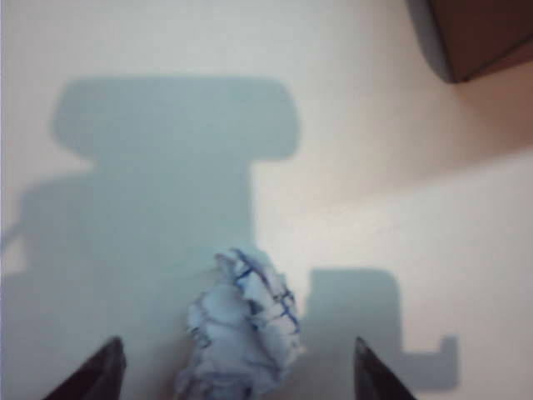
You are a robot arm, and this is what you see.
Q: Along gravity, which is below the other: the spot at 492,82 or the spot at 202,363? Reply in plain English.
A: The one that's lower is the spot at 492,82.
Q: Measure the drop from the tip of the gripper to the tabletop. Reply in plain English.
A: To bring its tips level with the tabletop, the hand must descend 0.040 m.
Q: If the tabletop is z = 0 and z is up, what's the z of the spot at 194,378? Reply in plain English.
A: The spot at 194,378 is 0.020 m above the tabletop.
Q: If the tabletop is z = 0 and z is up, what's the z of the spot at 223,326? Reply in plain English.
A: The spot at 223,326 is 0.018 m above the tabletop.
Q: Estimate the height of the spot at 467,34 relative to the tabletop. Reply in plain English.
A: Measured up from the tabletop, the spot at 467,34 is at 0.021 m.
